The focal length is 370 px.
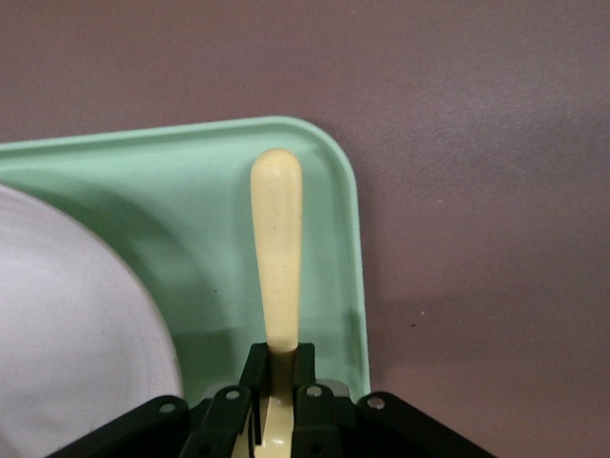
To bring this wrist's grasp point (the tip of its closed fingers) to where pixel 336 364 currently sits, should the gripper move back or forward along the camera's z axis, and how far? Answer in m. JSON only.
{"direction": "forward", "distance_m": 0.020}

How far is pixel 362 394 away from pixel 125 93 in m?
0.18

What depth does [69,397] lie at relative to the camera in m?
0.19

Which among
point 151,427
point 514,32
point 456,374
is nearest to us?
point 151,427

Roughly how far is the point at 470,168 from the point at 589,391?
13.2cm

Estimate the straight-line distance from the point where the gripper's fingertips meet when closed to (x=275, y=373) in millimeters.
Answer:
18

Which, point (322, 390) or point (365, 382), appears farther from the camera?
point (365, 382)

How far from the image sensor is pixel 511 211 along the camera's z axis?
0.17m

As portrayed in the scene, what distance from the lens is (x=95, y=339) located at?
0.595 ft

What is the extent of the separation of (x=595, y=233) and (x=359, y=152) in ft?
0.40

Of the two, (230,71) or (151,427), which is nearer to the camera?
(151,427)

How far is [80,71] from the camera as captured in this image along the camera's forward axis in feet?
0.55

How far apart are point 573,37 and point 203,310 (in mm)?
211

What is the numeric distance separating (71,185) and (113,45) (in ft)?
0.22

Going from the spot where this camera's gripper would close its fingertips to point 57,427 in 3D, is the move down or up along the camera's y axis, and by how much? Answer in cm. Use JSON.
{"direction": "down", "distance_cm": 4.2}

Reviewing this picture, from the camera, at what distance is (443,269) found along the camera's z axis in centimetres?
18.0

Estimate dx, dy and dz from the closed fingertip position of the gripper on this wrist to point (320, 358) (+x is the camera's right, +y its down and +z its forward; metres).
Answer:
(0.017, 0.004, 0.020)

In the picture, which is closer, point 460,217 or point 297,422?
point 297,422

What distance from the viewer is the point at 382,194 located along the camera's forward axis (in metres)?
0.17

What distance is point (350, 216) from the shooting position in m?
0.17

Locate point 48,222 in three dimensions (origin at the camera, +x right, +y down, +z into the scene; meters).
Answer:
(-0.117, -0.003, 0.164)

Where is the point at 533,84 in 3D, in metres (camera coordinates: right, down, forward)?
(0.103, -0.067, 0.166)

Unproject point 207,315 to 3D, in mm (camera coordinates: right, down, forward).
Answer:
(-49, 41, 180)

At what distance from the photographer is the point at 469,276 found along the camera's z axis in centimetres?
18.0

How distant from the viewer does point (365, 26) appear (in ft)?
0.54

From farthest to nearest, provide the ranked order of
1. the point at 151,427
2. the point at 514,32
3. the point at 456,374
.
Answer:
the point at 456,374 → the point at 514,32 → the point at 151,427

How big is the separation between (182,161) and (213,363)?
0.326ft
